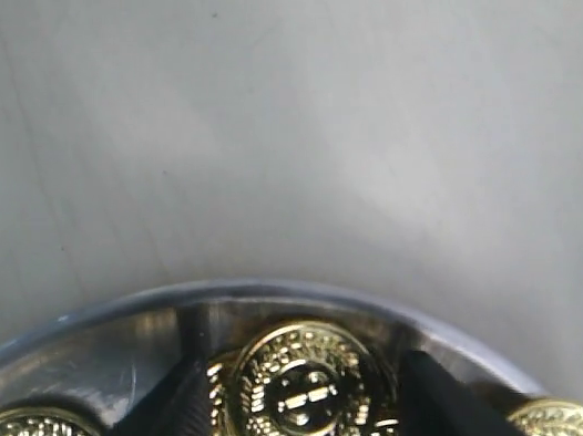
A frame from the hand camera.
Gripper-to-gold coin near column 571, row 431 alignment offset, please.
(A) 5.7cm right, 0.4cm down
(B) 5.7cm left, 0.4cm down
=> A
